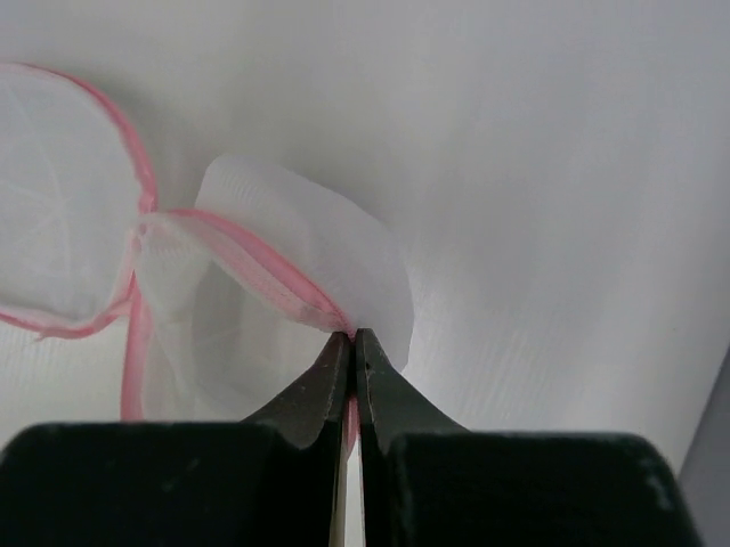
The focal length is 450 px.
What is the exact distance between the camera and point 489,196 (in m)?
0.296

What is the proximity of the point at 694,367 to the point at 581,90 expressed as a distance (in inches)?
8.33

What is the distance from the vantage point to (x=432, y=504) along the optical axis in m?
0.031

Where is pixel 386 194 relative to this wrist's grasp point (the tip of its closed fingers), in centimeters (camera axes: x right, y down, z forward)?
(1.8, -7.4, 14.3)

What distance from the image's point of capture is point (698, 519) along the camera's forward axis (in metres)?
0.322

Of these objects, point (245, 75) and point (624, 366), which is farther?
point (624, 366)

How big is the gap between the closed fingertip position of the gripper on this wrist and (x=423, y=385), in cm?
17.2

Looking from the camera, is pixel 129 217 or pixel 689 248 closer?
pixel 129 217

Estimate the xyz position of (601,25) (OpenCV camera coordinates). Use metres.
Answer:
(0.155, -0.165, 0.289)

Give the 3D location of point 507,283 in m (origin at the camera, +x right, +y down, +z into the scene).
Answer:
(0.096, 0.004, 0.302)

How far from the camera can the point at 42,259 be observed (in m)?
0.283

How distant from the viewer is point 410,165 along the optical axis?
291mm

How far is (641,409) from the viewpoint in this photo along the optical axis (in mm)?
318

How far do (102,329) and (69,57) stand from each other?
172 mm

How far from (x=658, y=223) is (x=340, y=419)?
0.313 metres

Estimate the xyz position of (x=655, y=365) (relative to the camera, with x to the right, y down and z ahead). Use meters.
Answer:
(0.207, 0.063, 0.315)

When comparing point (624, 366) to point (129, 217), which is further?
point (624, 366)

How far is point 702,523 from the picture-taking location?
0.320 metres

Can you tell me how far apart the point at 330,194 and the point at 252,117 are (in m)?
0.068

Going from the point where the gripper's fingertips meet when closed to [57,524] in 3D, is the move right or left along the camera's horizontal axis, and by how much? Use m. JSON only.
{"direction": "left", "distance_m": 0.017}

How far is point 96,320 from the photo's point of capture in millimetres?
288

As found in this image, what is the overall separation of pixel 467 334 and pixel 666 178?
0.173 metres

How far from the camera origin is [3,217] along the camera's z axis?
27.8cm

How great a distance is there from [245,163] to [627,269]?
0.869 feet

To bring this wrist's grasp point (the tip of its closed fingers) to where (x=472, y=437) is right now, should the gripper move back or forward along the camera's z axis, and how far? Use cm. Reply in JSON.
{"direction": "back", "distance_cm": 11.5}
